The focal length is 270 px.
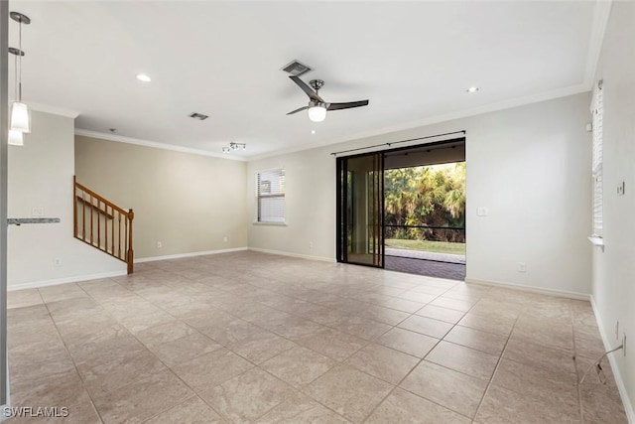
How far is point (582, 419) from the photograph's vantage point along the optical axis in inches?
57.5

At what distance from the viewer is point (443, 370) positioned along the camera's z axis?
189 cm

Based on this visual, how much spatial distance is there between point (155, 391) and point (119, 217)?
424 cm

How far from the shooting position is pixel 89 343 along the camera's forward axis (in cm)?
234

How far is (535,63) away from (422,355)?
3.16 metres

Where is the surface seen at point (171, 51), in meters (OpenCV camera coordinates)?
(-1.41, -1.55, 2.65)

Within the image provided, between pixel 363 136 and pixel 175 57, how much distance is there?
363 cm

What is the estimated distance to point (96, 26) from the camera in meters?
2.31

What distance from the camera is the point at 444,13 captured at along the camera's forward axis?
7.08 feet

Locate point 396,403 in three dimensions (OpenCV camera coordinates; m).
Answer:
(0.45, 1.09, 1.56)

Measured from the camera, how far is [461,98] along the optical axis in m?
3.82

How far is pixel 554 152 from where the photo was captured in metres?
3.56

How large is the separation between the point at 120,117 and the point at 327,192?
13.0 ft

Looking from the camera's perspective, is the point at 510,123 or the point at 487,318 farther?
the point at 510,123

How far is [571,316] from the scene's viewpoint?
287 cm

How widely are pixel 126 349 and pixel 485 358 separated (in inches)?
110

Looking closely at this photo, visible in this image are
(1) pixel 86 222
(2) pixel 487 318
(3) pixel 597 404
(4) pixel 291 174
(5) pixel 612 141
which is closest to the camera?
(3) pixel 597 404

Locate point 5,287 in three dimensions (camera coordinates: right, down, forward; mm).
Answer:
(-1671, 404, 1472)

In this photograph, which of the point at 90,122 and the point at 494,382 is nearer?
the point at 494,382

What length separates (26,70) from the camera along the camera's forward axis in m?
3.03

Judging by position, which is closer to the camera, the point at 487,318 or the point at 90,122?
the point at 487,318

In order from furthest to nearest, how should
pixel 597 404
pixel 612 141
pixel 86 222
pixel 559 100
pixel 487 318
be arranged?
pixel 86 222
pixel 559 100
pixel 487 318
pixel 612 141
pixel 597 404

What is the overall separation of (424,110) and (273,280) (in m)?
3.58
